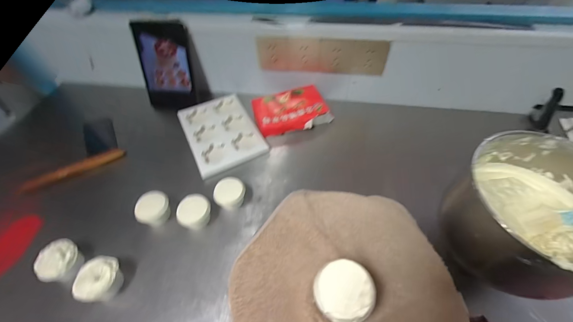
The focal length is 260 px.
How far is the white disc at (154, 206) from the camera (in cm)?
56.2
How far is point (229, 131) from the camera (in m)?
0.70
